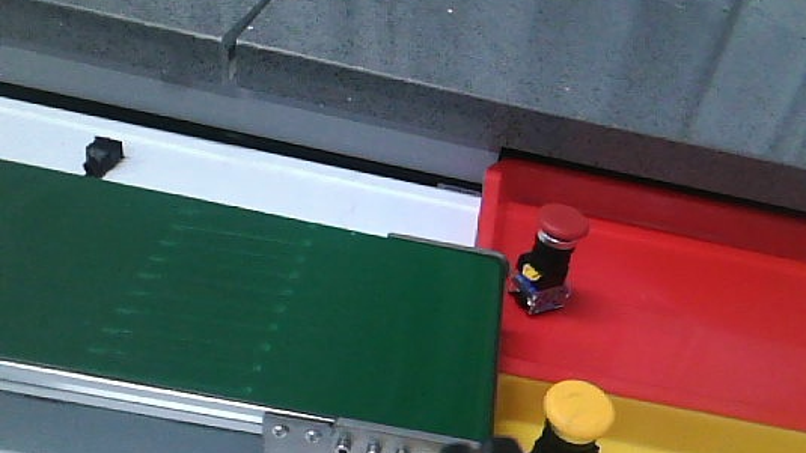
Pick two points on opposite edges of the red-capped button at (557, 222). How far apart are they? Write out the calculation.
Physical size ≈ 3.4 cm
Opposite edges: (540, 222), (588, 222)
Size in pixels = 588 − 540 = 48 px
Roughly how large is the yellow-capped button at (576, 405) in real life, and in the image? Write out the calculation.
Physical size ≈ 3.6 cm
Opposite edges: (564, 381), (594, 440)
Size in pixels = √((594 − 564)² + (440 − 381)²) = 66 px
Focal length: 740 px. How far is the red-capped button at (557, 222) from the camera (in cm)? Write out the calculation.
Depth = focal length × physical size / size in pixels = 740 × 3.4 / 48 = 52.4 cm
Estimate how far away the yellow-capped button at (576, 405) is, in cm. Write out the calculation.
Depth = focal length × physical size / size in pixels = 740 × 3.6 / 66 = 40.4 cm
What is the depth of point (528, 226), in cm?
62.3
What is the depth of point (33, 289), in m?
0.381
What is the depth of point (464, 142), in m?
0.610
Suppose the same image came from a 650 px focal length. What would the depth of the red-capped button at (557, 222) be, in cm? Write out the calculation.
Depth = focal length × physical size / size in pixels = 650 × 3.4 / 48 = 46.0 cm
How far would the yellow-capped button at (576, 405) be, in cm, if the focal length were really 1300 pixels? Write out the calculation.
Depth = focal length × physical size / size in pixels = 1300 × 3.6 / 66 = 70.9 cm
